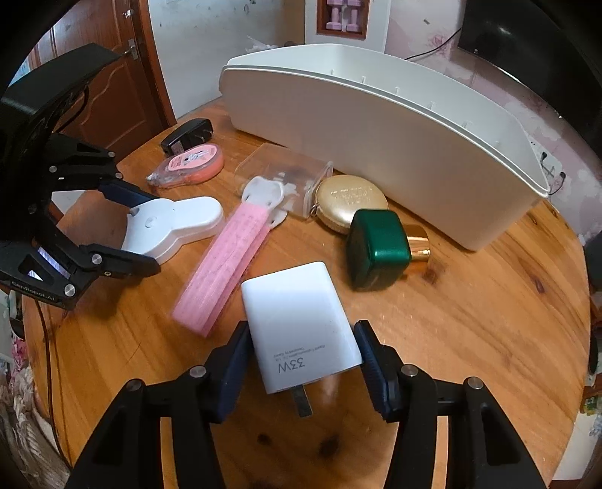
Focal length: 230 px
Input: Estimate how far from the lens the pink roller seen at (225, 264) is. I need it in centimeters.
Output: From the lens, the pink roller seen at (225, 264) is about 11.9 cm away.
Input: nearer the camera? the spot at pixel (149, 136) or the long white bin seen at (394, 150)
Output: The spot at pixel (149, 136) and the long white bin seen at (394, 150) differ in depth, and the closer of them is the long white bin seen at (394, 150).
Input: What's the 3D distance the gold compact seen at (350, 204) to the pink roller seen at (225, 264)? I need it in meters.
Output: Measured point to point, the gold compact seen at (350, 204) and the pink roller seen at (225, 264) are 0.085 m apart.
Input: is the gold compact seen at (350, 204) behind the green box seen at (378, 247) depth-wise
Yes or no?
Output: Yes.
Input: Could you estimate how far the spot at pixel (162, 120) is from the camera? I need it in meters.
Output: In camera coordinates, the spot at pixel (162, 120) has a depth of 1.326 m.
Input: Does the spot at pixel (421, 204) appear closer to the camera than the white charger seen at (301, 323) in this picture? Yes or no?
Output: No.
